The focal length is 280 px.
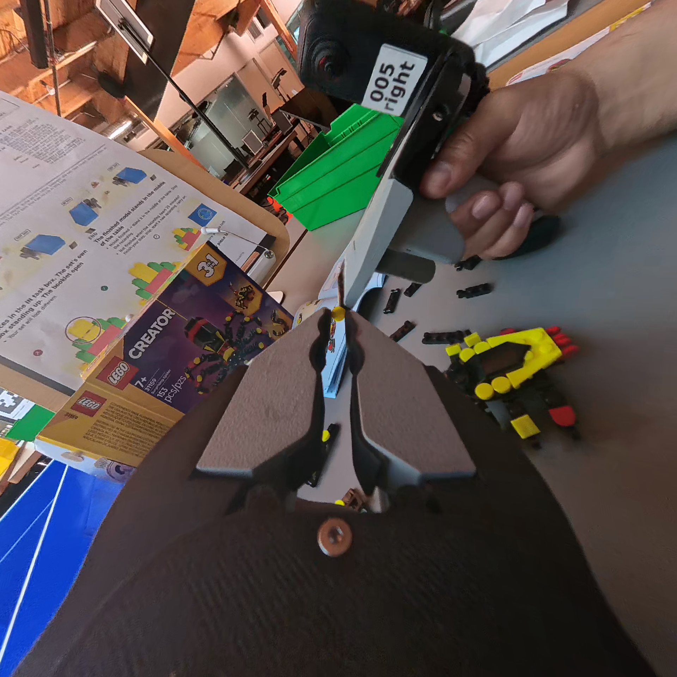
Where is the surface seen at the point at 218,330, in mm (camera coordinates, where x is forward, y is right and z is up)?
(278, -118, 8)

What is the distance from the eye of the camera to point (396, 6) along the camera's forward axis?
9.676 ft

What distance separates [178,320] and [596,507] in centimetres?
29.5

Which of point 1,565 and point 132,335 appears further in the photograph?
point 1,565

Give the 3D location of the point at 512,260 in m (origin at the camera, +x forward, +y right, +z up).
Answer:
(0.211, 0.129, 0.058)

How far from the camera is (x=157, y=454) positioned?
0.221 ft

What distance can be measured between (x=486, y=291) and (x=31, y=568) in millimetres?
326

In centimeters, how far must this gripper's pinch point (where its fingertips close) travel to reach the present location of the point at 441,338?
9.2

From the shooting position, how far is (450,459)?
66mm

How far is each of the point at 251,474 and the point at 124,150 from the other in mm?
496

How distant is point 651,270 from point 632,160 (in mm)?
107

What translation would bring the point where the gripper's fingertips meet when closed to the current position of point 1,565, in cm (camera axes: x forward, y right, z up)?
(13.1, -33.6, -24.1)

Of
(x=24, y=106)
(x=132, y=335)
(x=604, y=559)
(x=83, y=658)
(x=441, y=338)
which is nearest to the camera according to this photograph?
(x=83, y=658)

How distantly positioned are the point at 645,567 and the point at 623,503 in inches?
0.77

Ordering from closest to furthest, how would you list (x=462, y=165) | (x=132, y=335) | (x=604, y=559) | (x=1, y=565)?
(x=604, y=559) → (x=462, y=165) → (x=132, y=335) → (x=1, y=565)

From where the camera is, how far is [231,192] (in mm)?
410

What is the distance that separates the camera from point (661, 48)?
0.151 metres

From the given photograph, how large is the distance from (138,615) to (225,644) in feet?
0.046

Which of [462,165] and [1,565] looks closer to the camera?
[462,165]

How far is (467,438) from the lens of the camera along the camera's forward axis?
71mm

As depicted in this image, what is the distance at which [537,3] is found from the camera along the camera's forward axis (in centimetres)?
34.0

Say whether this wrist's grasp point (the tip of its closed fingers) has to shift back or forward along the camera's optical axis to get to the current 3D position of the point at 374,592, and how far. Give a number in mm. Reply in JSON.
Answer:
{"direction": "back", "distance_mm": 109}

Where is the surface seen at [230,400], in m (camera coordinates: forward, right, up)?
(0.082, -0.031, -0.018)

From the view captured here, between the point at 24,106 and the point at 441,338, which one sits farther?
the point at 24,106

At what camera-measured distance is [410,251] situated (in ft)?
0.499

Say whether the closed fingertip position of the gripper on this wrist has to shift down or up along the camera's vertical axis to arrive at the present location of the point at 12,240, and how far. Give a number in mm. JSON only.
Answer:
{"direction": "up", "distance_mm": 90}

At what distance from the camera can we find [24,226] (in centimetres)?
31.2
